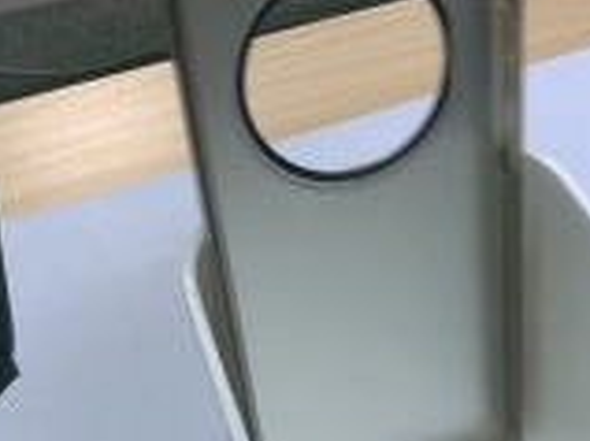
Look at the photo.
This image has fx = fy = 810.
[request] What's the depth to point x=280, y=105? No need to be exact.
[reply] 391 mm.
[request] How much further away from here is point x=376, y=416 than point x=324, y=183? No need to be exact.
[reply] Approximately 38 mm.
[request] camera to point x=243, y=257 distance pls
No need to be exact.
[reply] Estimated at 188 mm.
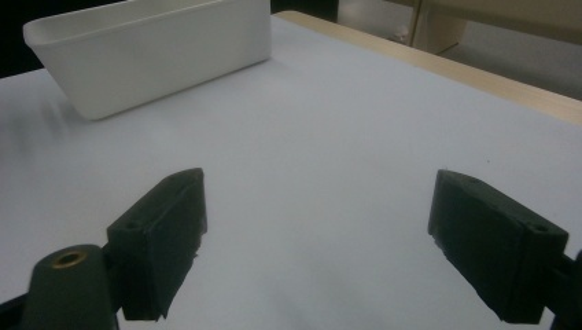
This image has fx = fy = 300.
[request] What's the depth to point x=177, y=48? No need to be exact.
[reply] 352 mm.
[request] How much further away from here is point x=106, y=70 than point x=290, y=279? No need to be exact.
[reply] Approximately 122 mm.
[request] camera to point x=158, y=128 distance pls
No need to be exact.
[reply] Estimated at 332 mm.
